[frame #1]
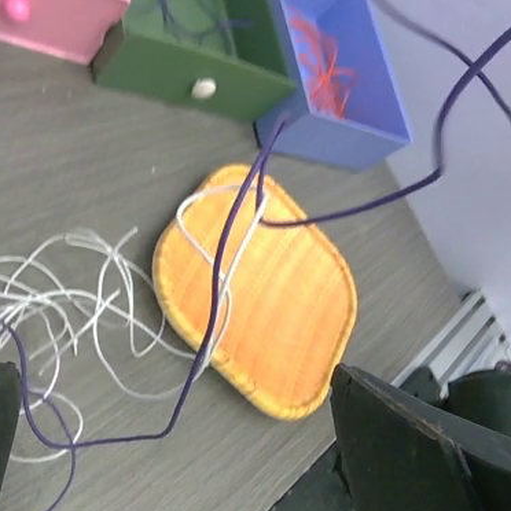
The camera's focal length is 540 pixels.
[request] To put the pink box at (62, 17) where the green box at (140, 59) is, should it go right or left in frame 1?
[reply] right
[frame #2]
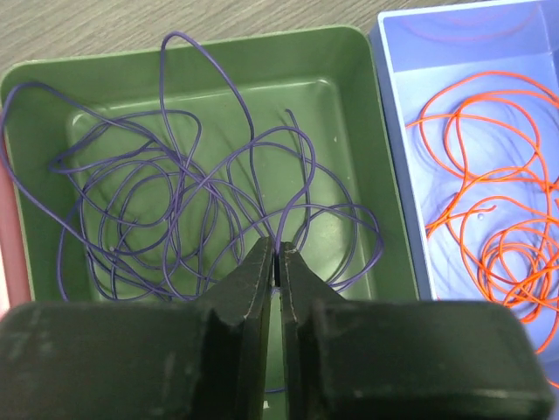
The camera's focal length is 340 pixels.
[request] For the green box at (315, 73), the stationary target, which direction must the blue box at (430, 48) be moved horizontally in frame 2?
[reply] left
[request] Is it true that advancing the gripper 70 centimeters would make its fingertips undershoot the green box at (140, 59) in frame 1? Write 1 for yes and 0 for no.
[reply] 0
